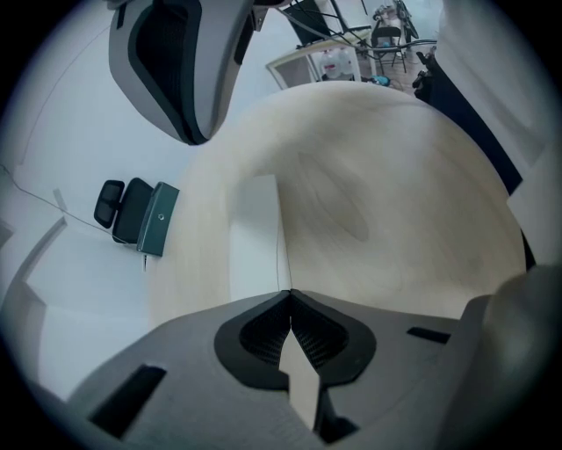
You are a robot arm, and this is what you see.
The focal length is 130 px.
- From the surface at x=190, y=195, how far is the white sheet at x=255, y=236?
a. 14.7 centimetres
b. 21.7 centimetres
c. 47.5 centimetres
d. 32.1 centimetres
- d.
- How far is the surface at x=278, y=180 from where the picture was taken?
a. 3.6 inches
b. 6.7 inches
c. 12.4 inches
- b.
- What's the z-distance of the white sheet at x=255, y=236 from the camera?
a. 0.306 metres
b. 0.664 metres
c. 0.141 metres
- c.
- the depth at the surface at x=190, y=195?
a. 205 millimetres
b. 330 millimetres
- b.
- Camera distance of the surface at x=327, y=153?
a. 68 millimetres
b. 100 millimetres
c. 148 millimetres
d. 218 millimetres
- c.
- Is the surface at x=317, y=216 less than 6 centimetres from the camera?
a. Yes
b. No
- b.
